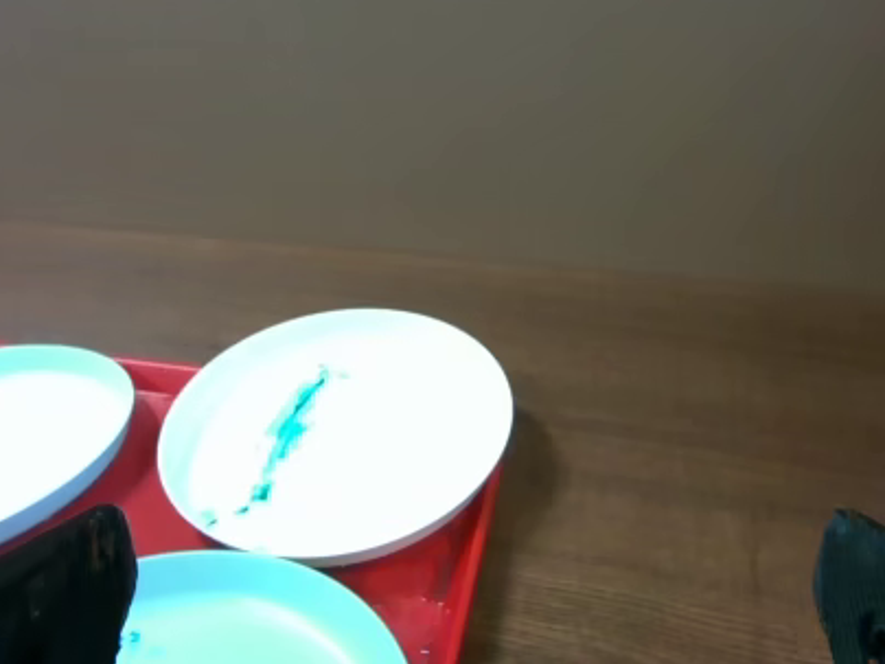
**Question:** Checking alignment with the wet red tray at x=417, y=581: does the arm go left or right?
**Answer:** left

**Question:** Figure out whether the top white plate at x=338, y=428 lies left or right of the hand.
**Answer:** left

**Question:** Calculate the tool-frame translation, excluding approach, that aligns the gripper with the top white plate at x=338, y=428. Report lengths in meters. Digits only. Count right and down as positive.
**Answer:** -0.077, 0.166

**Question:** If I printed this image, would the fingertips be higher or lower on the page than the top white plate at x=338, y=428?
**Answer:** lower

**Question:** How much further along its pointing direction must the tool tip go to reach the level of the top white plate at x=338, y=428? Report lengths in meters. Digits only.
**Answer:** 0.250

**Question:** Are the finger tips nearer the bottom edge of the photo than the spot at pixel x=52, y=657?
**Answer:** no

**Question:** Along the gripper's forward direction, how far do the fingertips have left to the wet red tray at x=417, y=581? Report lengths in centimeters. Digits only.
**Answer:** 15.5

